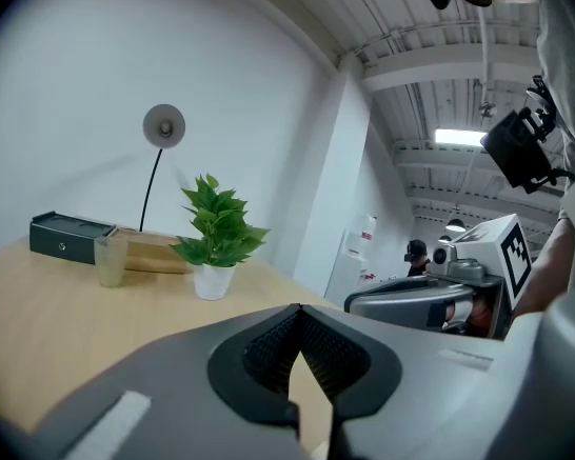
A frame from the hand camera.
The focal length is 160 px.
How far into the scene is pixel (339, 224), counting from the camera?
136cm
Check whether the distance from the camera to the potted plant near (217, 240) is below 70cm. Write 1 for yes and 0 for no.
1
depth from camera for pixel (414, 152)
227cm
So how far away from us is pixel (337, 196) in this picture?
127cm
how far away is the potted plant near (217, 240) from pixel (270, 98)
113cm
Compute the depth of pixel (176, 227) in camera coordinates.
79cm
